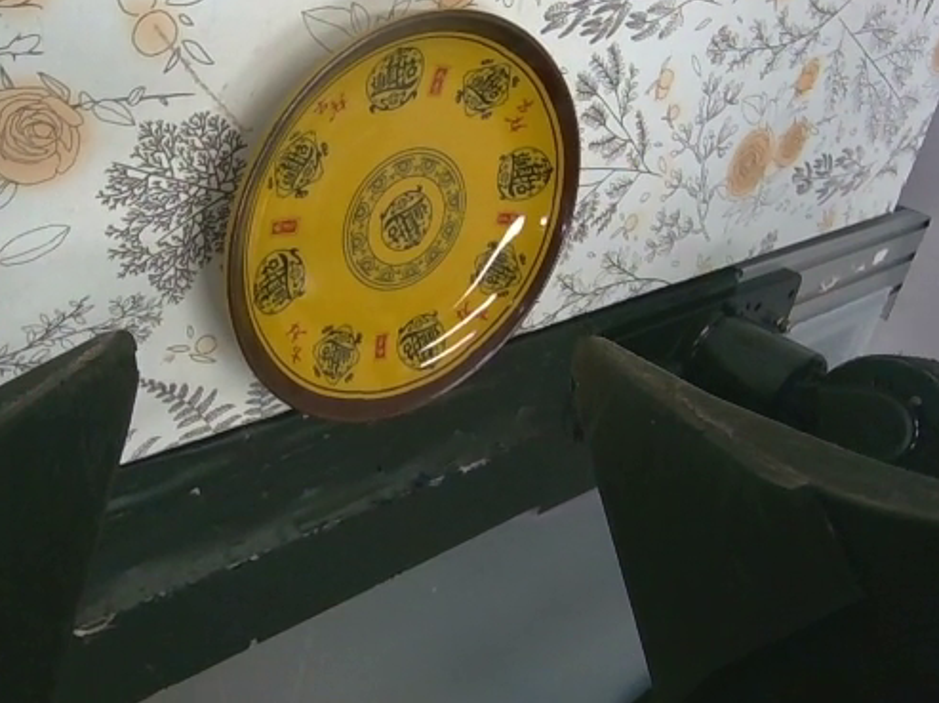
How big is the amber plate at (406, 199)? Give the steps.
Real span ≈ 14.7 cm
Edge pixels: (286, 400), (518, 29)
Span in the image = √((518 − 286)² + (400 − 29)²) = 438 px
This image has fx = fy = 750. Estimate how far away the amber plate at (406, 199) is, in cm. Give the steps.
Distance from the camera = focal length × real span ÷ span in the image = 750 × 14.7 ÷ 438 = 25.2 cm
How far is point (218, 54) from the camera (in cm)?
21.1
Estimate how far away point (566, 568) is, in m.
0.480
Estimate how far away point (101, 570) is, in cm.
26.4
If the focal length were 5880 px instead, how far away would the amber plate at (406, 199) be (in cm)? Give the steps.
Distance from the camera = focal length × real span ÷ span in the image = 5880 × 14.7 ÷ 438 = 197.3 cm
